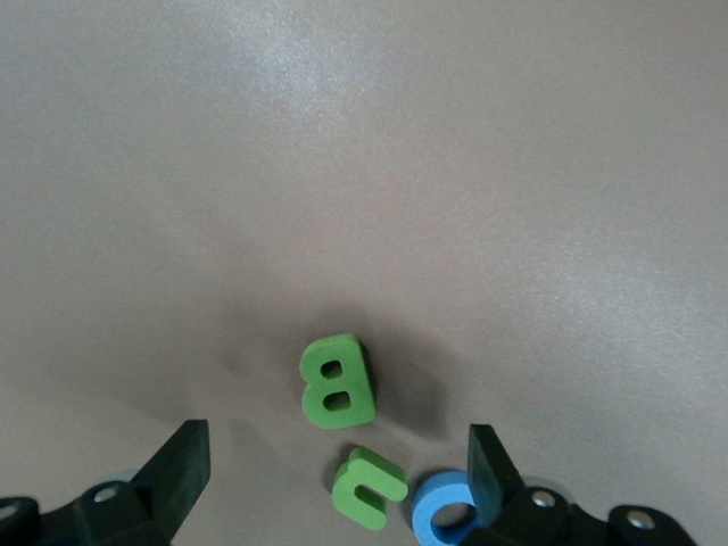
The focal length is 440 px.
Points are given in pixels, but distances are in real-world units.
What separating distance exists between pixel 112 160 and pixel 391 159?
0.318 feet

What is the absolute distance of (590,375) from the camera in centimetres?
15.9

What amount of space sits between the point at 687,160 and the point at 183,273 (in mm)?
177

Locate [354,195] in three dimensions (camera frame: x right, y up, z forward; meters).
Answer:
(-0.005, 0.028, 0.151)

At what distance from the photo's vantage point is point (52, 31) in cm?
14.5

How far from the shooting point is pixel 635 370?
6.21 inches

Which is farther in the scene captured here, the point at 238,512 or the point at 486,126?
the point at 238,512

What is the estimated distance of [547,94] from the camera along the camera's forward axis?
143 mm

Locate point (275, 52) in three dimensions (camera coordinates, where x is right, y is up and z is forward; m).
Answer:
(-0.030, 0.074, 0.144)

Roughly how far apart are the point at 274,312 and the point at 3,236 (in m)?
0.10

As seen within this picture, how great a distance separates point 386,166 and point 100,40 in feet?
0.34

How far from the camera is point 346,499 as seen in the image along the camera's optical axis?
0.16 m

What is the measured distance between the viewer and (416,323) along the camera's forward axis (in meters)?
0.16

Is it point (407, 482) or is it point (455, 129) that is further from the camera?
point (407, 482)

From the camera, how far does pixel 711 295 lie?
0.499 ft

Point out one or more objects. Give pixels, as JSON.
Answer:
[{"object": "blue ring", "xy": [451, 520]}]

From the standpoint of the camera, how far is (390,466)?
0.16 metres
